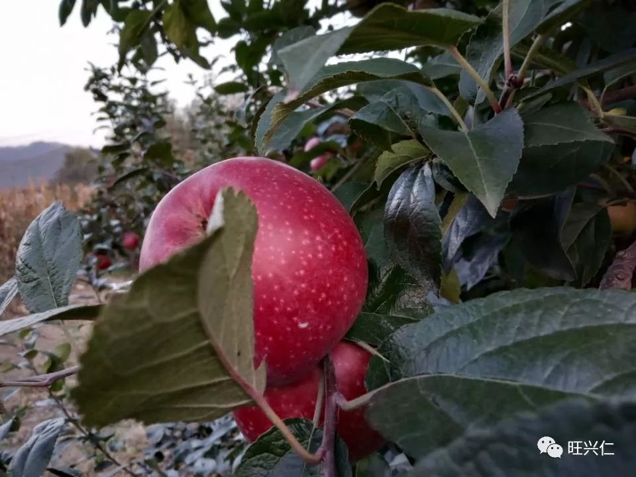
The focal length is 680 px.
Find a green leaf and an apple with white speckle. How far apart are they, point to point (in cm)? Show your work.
Green leaf: at (179, 332), depth ≈ 17.8 cm
Apple with white speckle: at (281, 258), depth ≈ 23.8 cm
Difference across the image ≈ 2.9 cm
Depth difference = 23.8 - 17.8 = 6.0 cm
Total distance = √(difference across the image² + depth difference²) = √(2.9² + 6.0²) = 6.7 cm
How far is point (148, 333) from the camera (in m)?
0.172
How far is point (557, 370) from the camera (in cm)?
18.9
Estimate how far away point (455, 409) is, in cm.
19.8
